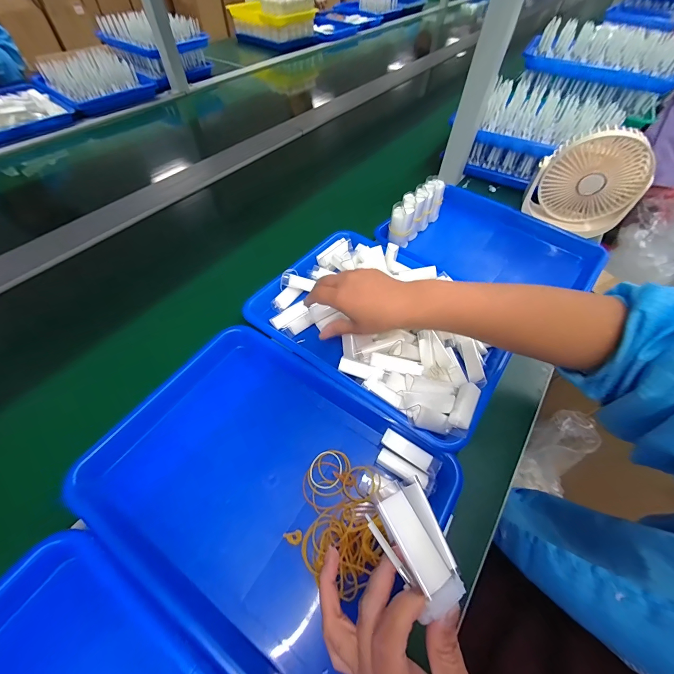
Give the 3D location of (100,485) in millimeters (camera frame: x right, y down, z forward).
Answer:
(-232, 146, 302)

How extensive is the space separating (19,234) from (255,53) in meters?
1.27

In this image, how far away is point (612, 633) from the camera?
17.9 cm

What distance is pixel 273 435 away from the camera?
14.80 inches

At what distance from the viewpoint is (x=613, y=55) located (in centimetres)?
67.5

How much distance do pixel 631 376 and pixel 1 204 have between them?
1869 millimetres

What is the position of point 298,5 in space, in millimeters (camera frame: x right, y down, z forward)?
(-146, -1267, 1178)

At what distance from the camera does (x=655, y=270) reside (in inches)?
48.86

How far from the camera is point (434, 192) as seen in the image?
534 millimetres

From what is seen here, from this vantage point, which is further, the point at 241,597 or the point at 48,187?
the point at 48,187

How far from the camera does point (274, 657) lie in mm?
249

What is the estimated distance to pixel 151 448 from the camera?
340mm

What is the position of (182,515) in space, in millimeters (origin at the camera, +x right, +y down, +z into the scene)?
(-157, 182, 315)

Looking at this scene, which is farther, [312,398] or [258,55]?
[258,55]

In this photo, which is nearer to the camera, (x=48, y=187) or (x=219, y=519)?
(x=219, y=519)

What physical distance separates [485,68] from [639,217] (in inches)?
50.02

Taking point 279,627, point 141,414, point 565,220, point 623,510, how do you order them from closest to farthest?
point 279,627 → point 141,414 → point 565,220 → point 623,510

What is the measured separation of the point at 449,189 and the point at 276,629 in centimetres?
69.4

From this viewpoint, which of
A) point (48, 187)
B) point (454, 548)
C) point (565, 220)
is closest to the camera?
point (454, 548)

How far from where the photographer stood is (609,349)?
0.27 metres

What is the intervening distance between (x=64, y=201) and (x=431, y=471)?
1.73 m

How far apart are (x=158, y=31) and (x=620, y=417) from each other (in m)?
1.30

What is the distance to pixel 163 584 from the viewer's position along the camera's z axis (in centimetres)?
26.0
